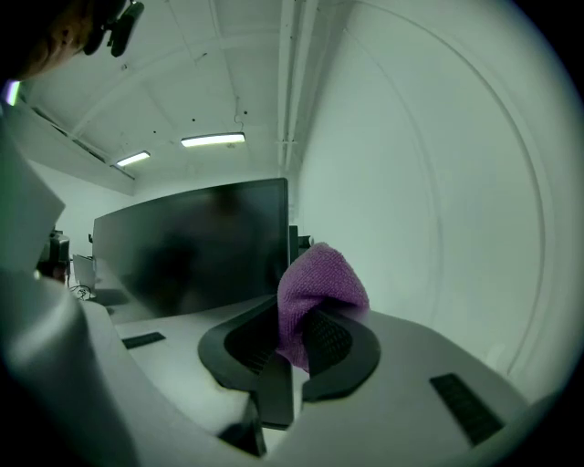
> Compared with the spot at pixel column 199, row 161, is the spot at pixel column 405, row 140 farther from the camera? Reply YES or NO.
NO.
> Where along the depth axis is the spot at pixel column 267, row 149, counting from the camera in metres?
3.07 meters.
> How far is the spot at pixel column 239, row 169 from me, looking through this camera in metres?
3.44 meters.
> How far does the spot at pixel column 229, row 166 lie from the point of view of this shot in metres?
3.38 meters.
